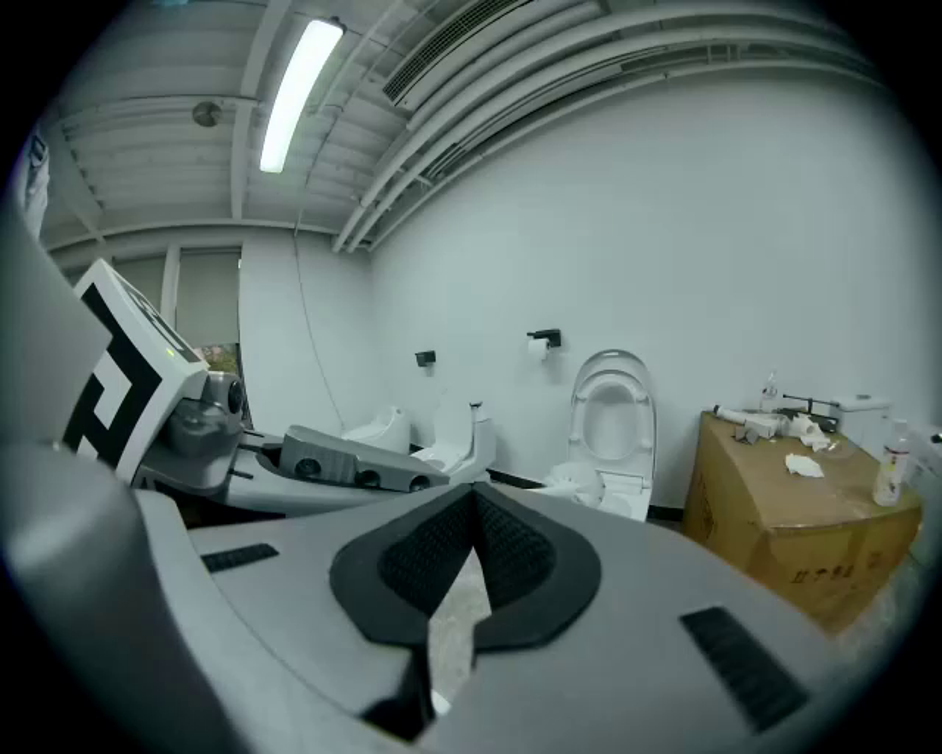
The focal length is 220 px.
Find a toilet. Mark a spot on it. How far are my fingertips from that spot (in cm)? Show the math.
Where the fingertips would meet: at (459, 479), depth ~ 10.7 cm
Toilet: at (462, 451), depth ~ 135.2 cm
Ahead = object depth - fingertip depth = 135.2 - 10.7 = 124.5 cm
Right of the fingertips ~ -5.8 cm
Down from the fingertips ~ 42.7 cm
Straight-line distance = sqrt(ahead**2 + right**2 + down**2) = sqrt(124.5**2 + (-5.8)**2 + 42.7**2) = 131.7 cm
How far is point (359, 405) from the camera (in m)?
2.601
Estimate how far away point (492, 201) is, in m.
1.372
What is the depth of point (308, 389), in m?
2.157
